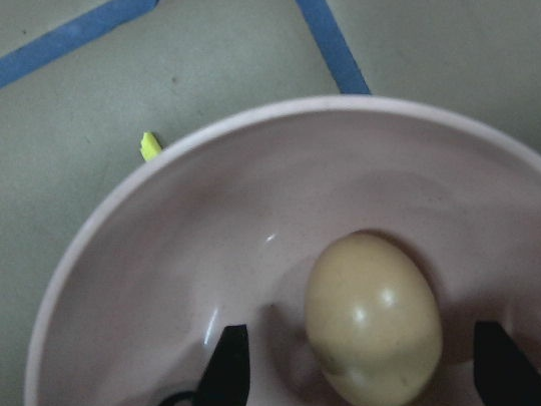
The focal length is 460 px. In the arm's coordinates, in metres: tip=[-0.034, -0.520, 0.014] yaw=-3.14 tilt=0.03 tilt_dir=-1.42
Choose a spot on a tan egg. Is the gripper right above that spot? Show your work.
Tan egg: at (373, 332)
Where the gripper would land: (359, 344)
Error right in the picture ~ 0.003 m
Error up in the picture ~ 0.011 m
Picture right, in the arm's axes = (cos(yaw), sin(yaw)) = (cos(-3.14), sin(-3.14)) = (-1.000, -0.002)
Picture up, in the arm's axes = (-sin(yaw), cos(yaw)) = (0.002, -1.000)
Move = error right * picture right + error up * picture up = 0.003 * (-1.000, -0.002) + 0.011 * (0.002, -1.000) = (-0.003, -0.011) m
Goal = tip + move = (-0.034, -0.520) + (-0.003, -0.011) = (-0.037, -0.531) m
Distance to move = sqrt((-0.003)**2 + (-0.011)**2) = 0.011 m
Lined up (within 0.02 m)? 0.011 < 0.02, so yes
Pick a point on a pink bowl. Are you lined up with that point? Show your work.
Pink bowl: at (302, 196)
Where the gripper would land: (359, 344)
Error right in the picture ~ -0.019 m
Error up in the picture ~ 0.051 m
Picture right, in the arm's axes = (cos(yaw), sin(yaw)) = (cos(-3.14), sin(-3.14)) = (-1.000, -0.002)
Picture up, in the arm's axes = (-sin(yaw), cos(yaw)) = (0.002, -1.000)
Move = error right * picture right + error up * picture up = -0.019 * (-1.000, -0.002) + 0.051 * (0.002, -1.000) = (0.019, -0.051) m
Goal = tip + move = (-0.034, -0.520) + (0.019, -0.051) = (-0.015, -0.571) m
Distance to move = sqrt(0.019**2 + (-0.051)**2) = 0.054 m
Lined up (within 0.02 m)? 0.054 >= 0.02, so no
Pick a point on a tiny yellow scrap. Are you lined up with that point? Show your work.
Tiny yellow scrap: at (148, 145)
Where the gripper would land: (359, 344)
Error right in the picture ~ -0.077 m
Error up in the picture ~ 0.069 m
Picture right, in the arm's axes = (cos(yaw), sin(yaw)) = (cos(-3.14), sin(-3.14)) = (-1.000, -0.002)
Picture up, in the arm's axes = (-sin(yaw), cos(yaw)) = (0.002, -1.000)
Move = error right * picture right + error up * picture up = -0.077 * (-1.000, -0.002) + 0.069 * (0.002, -1.000) = (0.077, -0.069) m
Goal = tip + move = (-0.034, -0.520) + (0.077, -0.069) = (0.043, -0.589) m
Distance to move = sqrt(0.077**2 + (-0.069)**2) = 0.103 m
Lined up (within 0.02 m)? 0.103 >= 0.02, so no
